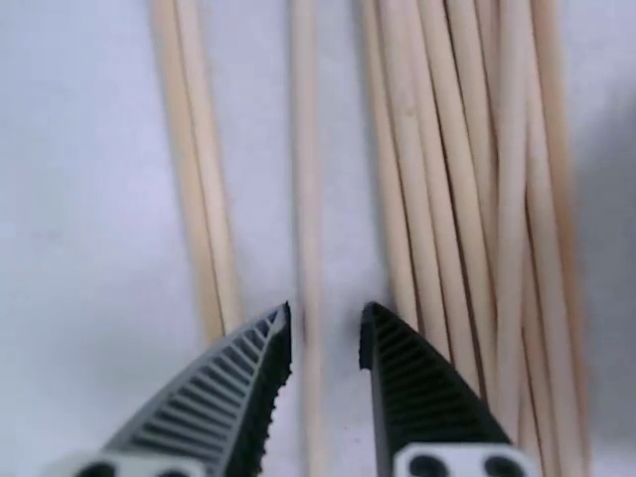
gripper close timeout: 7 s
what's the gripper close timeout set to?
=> The gripper close timeout is 7 s.
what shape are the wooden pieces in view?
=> They're long, thin, straight rods.
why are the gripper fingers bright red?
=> They aren't red, the gripper fingers are black or dark grey.
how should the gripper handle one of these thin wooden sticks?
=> grip gently, avoid snapping it
Which of the spot at pixel (139, 280) and the spot at pixel (383, 24) is at the front, depth-wise? Answer in JSON.
=> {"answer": "spot at pixel (383, 24)"}
Estimate the distance that separates the spot at pixel (107, 428) and the white tabletop located at (79, 199). Measure in metres. Answer in JSON.
=> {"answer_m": 0.075}
Distance from camera: which is greater, the spot at pixel (165, 90) or the spot at pixel (243, 395)? Answer in JSON.
=> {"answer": "spot at pixel (165, 90)"}
